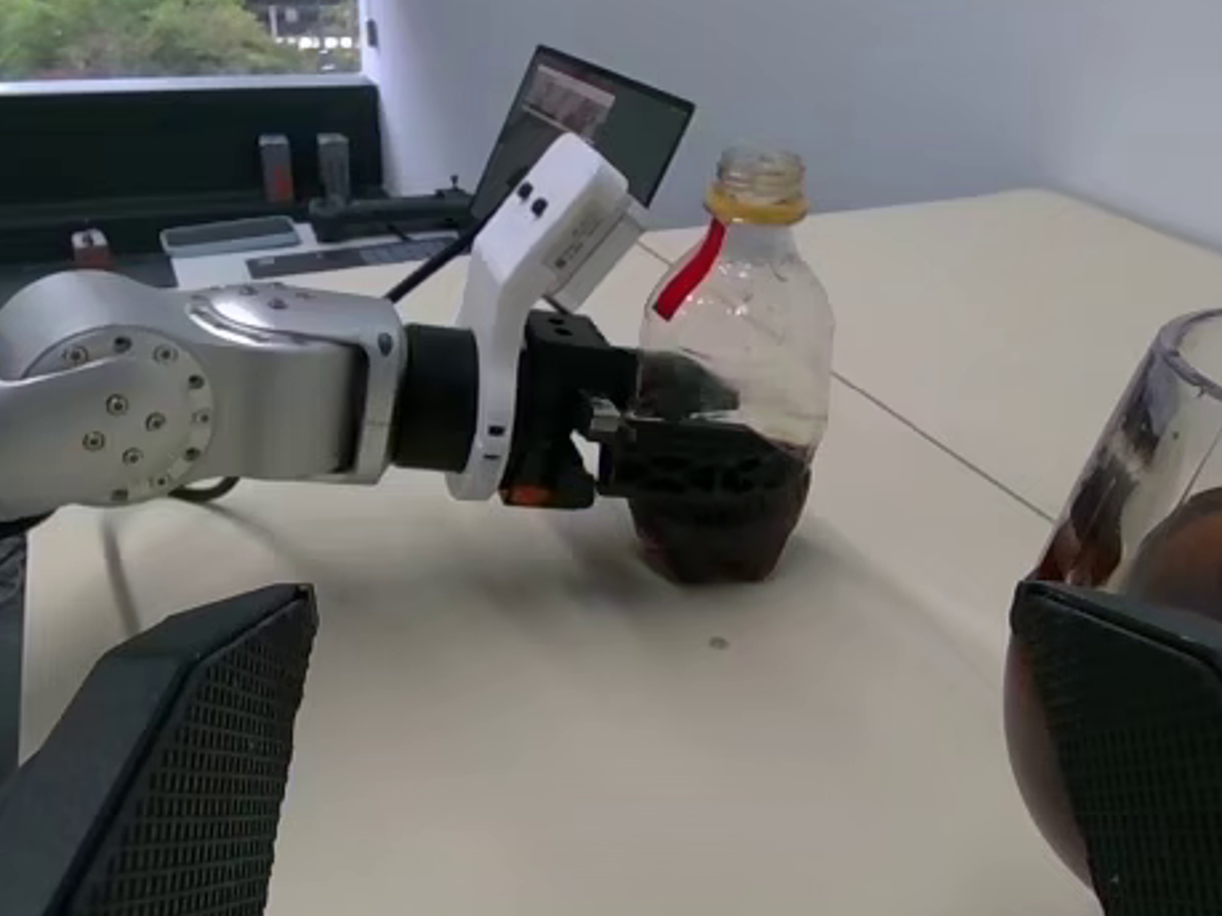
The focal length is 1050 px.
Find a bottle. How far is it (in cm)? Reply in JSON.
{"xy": [736, 350], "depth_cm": 35.6}
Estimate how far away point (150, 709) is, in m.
0.071
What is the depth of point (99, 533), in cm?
41.9
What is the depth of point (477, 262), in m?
0.351
